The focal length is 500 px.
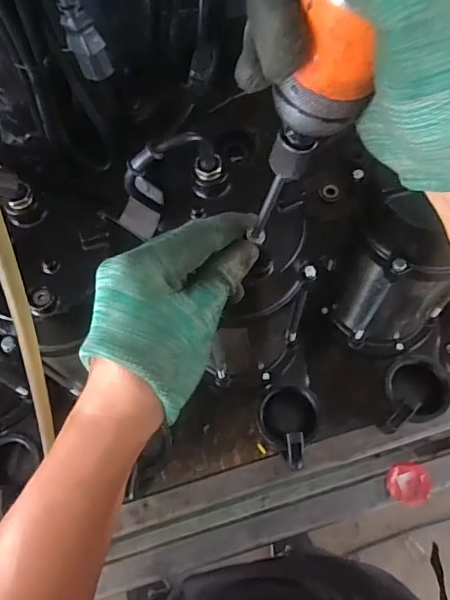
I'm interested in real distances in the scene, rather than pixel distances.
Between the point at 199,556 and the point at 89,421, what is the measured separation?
15.65 inches

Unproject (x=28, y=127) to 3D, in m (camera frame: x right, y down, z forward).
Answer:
(-0.171, -0.149, 0.438)

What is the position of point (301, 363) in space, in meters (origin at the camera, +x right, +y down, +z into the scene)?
(0.094, 0.079, 0.612)

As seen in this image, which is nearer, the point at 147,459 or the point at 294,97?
the point at 294,97

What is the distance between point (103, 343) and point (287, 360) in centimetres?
36.1

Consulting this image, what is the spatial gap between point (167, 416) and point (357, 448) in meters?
0.431

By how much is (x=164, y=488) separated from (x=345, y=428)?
25.9cm

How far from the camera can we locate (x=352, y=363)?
0.707 m

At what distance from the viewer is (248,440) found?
65.6cm

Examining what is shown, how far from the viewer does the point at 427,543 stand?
132.1 cm

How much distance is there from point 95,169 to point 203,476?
398 millimetres

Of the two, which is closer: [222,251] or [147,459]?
[222,251]

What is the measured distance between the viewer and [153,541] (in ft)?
3.867

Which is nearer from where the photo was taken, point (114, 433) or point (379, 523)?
point (114, 433)

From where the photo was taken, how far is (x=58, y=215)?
492 millimetres

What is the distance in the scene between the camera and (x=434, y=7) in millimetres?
127

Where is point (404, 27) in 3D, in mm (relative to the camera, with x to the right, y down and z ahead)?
(47, -70, 132)

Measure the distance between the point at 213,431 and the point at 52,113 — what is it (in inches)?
16.89

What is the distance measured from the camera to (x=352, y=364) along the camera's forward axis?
70.6 cm

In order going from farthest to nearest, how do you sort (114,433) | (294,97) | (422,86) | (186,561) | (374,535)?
(374,535) → (186,561) → (114,433) → (294,97) → (422,86)

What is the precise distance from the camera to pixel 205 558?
585 millimetres

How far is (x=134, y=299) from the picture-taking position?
0.905 feet

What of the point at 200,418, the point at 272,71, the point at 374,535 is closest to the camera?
the point at 272,71
